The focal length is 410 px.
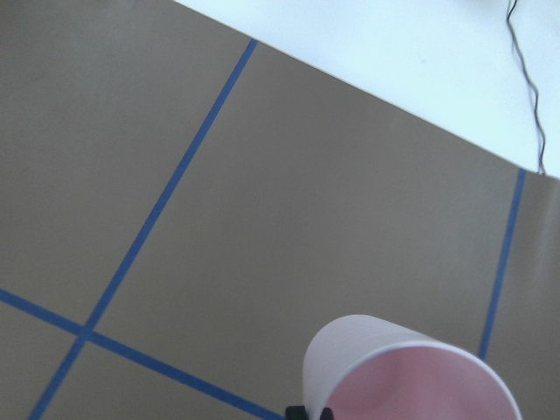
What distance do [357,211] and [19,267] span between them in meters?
0.358

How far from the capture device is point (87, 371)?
1.245 feet

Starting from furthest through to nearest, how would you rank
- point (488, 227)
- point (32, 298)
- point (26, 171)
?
1. point (488, 227)
2. point (26, 171)
3. point (32, 298)

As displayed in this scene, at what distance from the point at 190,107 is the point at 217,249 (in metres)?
0.174

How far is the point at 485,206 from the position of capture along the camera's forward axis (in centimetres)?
50.5

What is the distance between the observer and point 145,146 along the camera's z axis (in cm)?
45.5

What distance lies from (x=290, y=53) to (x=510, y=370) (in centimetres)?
45.7

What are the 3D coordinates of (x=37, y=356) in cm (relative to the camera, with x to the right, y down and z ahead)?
(-22.6, 13.4, 37.6)

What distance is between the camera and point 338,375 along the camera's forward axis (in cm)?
14.7

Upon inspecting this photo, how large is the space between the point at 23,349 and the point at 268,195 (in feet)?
0.925

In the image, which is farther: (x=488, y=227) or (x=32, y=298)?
(x=488, y=227)

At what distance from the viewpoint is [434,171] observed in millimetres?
508

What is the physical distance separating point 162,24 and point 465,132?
0.409m

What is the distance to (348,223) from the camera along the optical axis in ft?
1.537

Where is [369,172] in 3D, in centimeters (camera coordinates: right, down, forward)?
(10.8, -4.8, 49.2)

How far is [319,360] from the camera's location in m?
0.175

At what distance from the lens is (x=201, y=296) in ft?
1.371

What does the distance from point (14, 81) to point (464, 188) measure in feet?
1.776

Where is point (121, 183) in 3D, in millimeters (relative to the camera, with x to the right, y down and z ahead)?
(-171, -31, 438)

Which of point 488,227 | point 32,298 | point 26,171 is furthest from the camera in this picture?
point 488,227

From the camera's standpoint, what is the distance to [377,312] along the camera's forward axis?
0.443 m

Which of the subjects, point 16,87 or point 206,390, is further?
point 16,87
